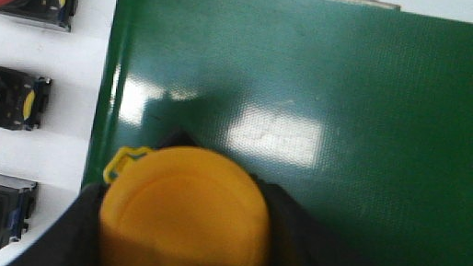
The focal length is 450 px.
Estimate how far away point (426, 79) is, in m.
0.174
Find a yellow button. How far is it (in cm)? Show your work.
Position in the image: (185, 229)
Edges: (100, 238), (268, 238)
Apparent span = 268 - 100 = 168 px
True span ~ 3.8 cm
Distance from the camera = focal length * true span / apparent span = 450 * 3.8 / 168 = 10.2 cm
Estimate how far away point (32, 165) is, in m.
0.253
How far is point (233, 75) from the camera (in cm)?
17.9
